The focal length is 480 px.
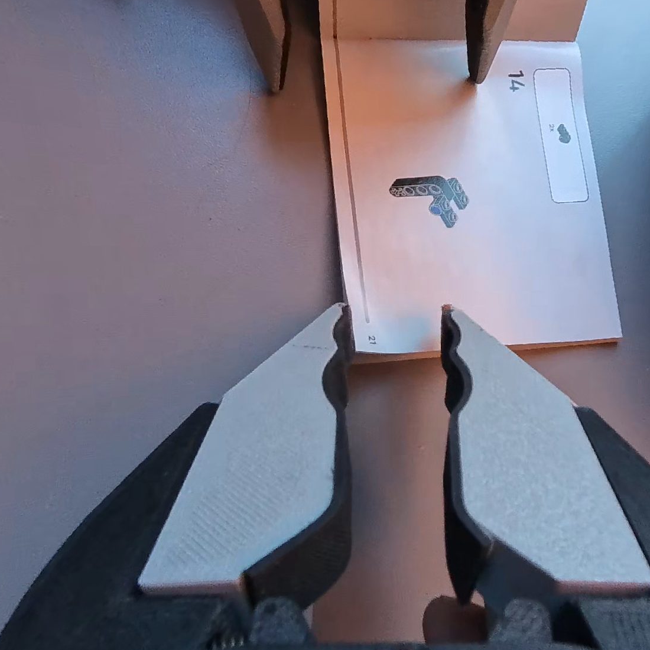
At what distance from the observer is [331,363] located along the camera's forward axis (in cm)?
10.7

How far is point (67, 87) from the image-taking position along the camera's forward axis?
0.185m

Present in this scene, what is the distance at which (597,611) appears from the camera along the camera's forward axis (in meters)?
0.053

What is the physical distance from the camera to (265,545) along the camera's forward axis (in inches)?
2.67

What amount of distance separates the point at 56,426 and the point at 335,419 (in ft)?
0.368

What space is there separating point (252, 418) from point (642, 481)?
70mm

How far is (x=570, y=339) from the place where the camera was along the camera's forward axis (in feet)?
0.532

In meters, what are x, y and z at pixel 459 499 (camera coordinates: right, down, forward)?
(0.021, 0.028, 0.071)

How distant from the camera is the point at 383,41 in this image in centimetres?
18.7

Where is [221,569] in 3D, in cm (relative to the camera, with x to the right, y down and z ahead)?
(-1.3, 3.3, 6.5)

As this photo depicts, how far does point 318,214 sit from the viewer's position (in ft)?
0.575

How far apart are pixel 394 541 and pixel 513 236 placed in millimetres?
116

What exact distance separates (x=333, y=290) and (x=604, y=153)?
120 mm

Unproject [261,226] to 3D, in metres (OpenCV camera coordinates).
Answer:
(-0.020, -0.033, 0.175)

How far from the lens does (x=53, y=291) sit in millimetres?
171

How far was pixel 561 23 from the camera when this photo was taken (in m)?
0.180
